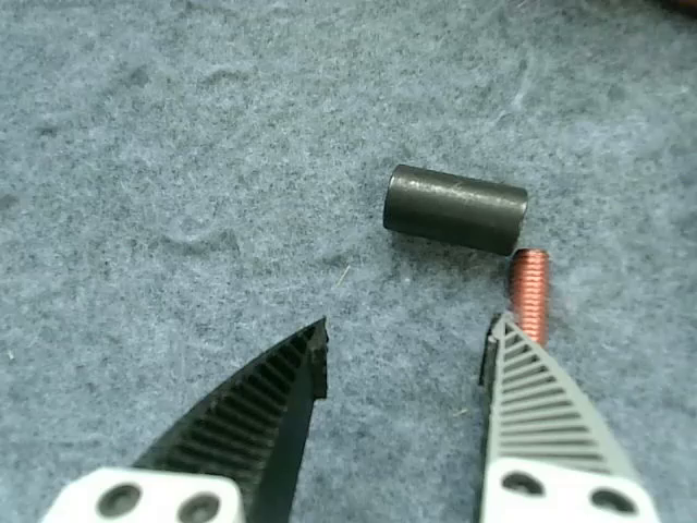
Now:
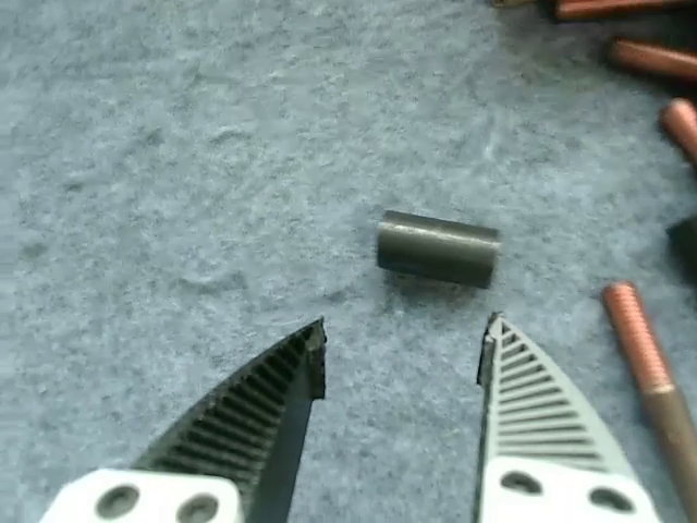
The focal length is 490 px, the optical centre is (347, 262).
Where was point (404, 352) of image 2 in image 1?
[410, 324]
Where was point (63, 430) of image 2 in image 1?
[34, 402]
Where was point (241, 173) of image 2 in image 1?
[235, 119]
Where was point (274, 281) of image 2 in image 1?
[268, 242]
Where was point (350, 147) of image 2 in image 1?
[359, 92]
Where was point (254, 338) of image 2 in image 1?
[244, 305]
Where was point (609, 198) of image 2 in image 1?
[652, 157]
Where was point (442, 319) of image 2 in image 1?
[455, 288]
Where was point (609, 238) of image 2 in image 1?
[650, 201]
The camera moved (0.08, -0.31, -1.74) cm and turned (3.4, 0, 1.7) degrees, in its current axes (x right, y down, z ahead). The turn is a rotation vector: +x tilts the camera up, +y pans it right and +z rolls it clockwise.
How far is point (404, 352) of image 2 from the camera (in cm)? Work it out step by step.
Same point in image 1: (410, 324)
Lens distortion: small
Without the rotation = (410, 324) rotated by (-3.4, 0, -1.7) degrees = (413, 352)
Disparity in x = 413 - 404 = 9 px, too small to triangulate
Depth: about 15.2 cm
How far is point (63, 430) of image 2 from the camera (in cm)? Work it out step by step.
Same point in image 1: (34, 402)
Lens distortion: small
Without the rotation = (34, 402) rotated by (-3.4, 0, -1.7) degrees = (33, 444)
Disparity in x = 33 - 63 = -30 px
Pixels from centre = 33 - 347 = -314 px
Depth = (focal length * move right - pixels from centre * move ahead) / disparity = (490 * 0.08 - (-314) * (-1.74)) / (-30) = (39.2 - 546.36) / (-30) = -507.16 / (-30) = 16.9 cm
